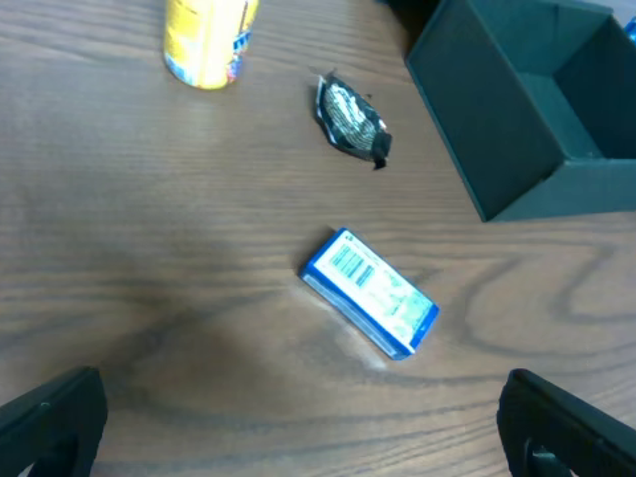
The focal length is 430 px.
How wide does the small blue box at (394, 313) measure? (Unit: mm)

Just about 39 millimeters.

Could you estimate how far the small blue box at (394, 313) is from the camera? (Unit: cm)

Roughly 24.1 centimeters from the viewpoint.

